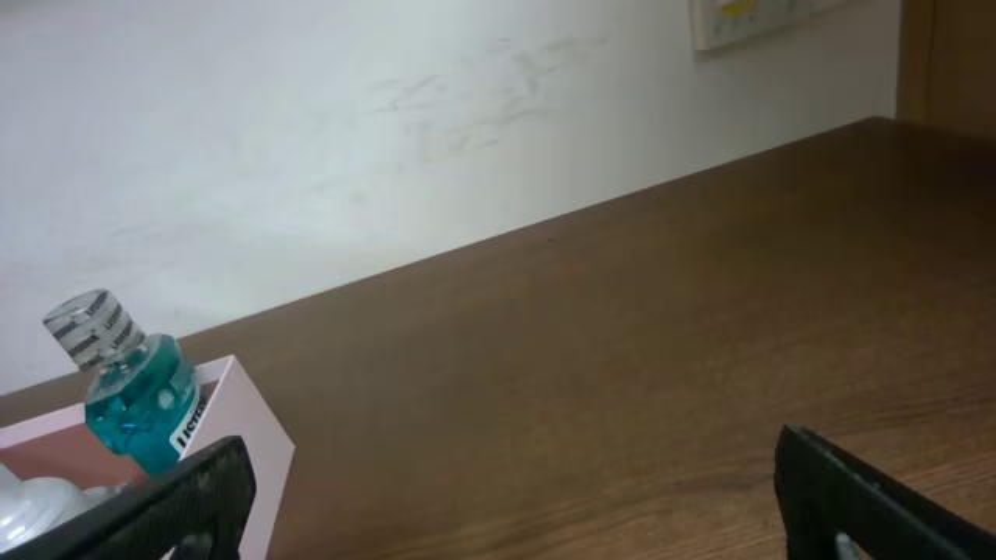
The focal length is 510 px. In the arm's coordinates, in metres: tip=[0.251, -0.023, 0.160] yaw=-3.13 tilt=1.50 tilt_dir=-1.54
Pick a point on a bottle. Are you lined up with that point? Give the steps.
Bottle: at (134, 388)
Going straight down, the gripper lands: below the picture
Offset right in the picture ≈ -0.208 m
Offset up in the picture ≈ 0.134 m
Picture right, in the arm's axes = (cos(yaw), sin(yaw)) = (cos(-3.13), sin(-3.13)) = (-1.000, -0.012)
Picture up, in the arm's axes = (-sin(yaw), cos(yaw)) = (0.012, -1.000)
Move = offset right * picture right + offset up * picture up = -0.208 * (-1.000, -0.012) + 0.134 * (0.012, -1.000) = (0.210, -0.132) m
Goal = tip + move = (0.251, -0.023) + (0.210, -0.132) = (0.461, -0.155) m
Distance to move = sqrt(0.210^2 + (-0.132)^2) = 0.248 m
Lined up (within 0.02 m)? 0.248 >= 0.02, so no
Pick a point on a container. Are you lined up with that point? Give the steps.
Container: at (234, 420)
Going straight down, the gripper lands: below the picture
Offset right in the picture ≈ -0.203 m
Offset up in the picture ≈ 0.170 m
Picture right, in the arm's axes = (cos(yaw), sin(yaw)) = (cos(-3.13), sin(-3.13)) = (-1.000, -0.012)
Picture up, in the arm's axes = (-sin(yaw), cos(yaw)) = (0.012, -1.000)
Move = offset right * picture right + offset up * picture up = -0.203 * (-1.000, -0.012) + 0.170 * (0.012, -1.000) = (0.205, -0.168) m
Goal = tip + move = (0.251, -0.023) + (0.205, -0.168) = (0.456, -0.191) m
Distance to move = sqrt(0.205^2 + (-0.168)^2) = 0.265 m
Lined up (within 0.02 m)? 0.265 >= 0.02, so no
